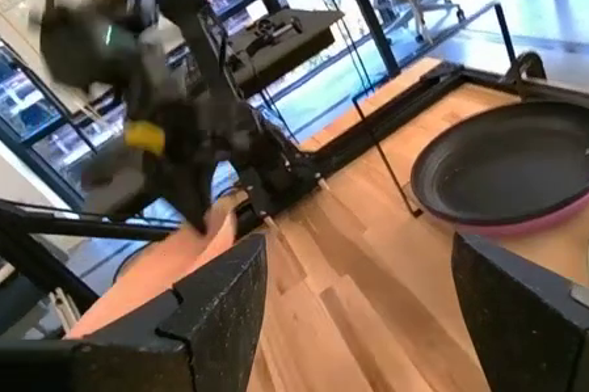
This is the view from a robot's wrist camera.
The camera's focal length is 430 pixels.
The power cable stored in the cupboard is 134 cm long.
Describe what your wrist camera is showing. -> A tilted view of a wooden tabletop with a round dark pan with a pink outer side on the right, a blurry black robot arm on the left, black metal framing, and dark gripper fingers at the bottom.
Is the purple plate at column 545, row 214 less than 0.1 m from where the fingers end? -> nope
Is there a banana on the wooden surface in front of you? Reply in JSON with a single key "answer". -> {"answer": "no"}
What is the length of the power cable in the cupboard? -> 134 cm
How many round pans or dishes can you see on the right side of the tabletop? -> There is one.
